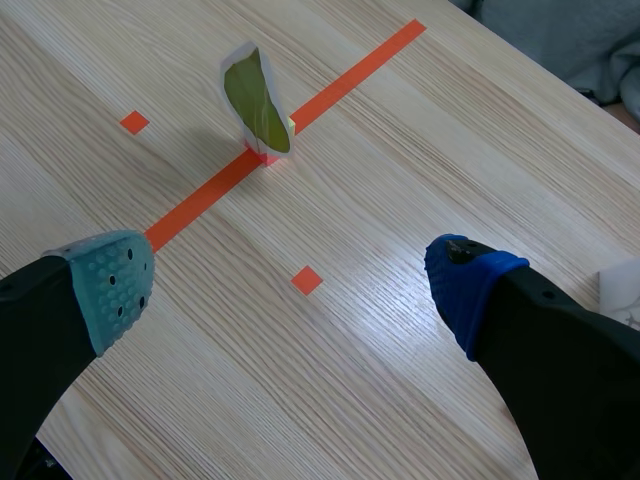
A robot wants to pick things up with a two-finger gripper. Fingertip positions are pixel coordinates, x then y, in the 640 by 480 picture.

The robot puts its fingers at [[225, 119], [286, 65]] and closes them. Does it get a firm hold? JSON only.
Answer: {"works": true}

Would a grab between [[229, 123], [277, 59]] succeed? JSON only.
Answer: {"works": true}

